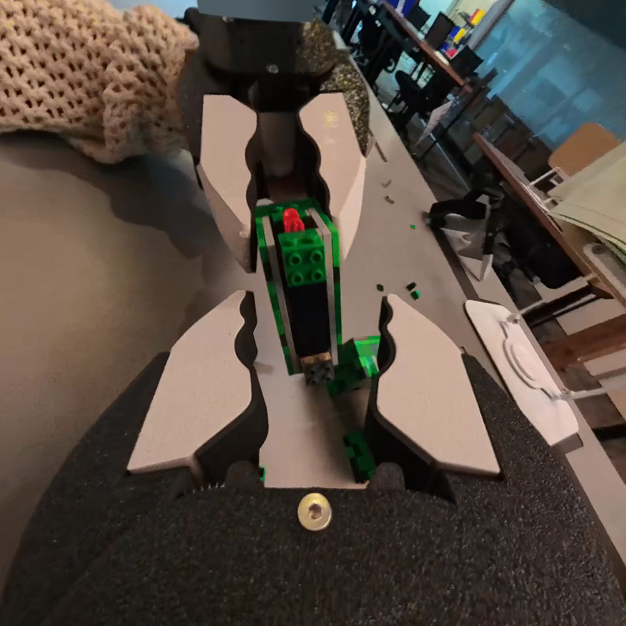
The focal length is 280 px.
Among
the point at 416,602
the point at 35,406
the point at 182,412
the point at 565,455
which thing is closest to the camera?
the point at 416,602

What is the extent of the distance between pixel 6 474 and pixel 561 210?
1.784 feet

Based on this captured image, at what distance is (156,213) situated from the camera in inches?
9.53

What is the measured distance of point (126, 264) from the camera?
0.21m

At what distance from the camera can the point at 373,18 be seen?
10.869 ft

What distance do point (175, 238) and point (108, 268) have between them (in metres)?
0.06

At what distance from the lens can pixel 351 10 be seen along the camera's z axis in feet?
12.61

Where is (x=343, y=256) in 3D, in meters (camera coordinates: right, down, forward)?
(0.014, -0.027, 0.135)

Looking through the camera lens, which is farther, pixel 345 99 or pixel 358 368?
pixel 358 368

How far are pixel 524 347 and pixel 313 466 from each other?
44.7cm

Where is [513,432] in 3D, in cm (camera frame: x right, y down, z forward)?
(4.7, 2.8, 6.6)

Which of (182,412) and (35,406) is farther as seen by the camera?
(35,406)

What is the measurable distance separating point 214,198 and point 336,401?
6.99 inches

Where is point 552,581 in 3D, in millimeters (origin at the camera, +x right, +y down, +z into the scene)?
(38, 42, 44)

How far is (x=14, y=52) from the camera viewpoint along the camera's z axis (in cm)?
18.7

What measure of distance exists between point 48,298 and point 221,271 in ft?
0.37

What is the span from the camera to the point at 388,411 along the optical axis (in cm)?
7.1

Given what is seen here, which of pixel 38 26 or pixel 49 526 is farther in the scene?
pixel 38 26

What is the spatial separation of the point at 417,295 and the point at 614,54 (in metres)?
4.98

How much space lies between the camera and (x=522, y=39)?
3.88 meters

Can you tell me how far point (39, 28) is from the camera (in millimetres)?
187

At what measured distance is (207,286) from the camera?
0.23 meters

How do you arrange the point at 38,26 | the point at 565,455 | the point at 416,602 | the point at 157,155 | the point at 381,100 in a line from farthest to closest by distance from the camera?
the point at 381,100 → the point at 565,455 → the point at 157,155 → the point at 38,26 → the point at 416,602
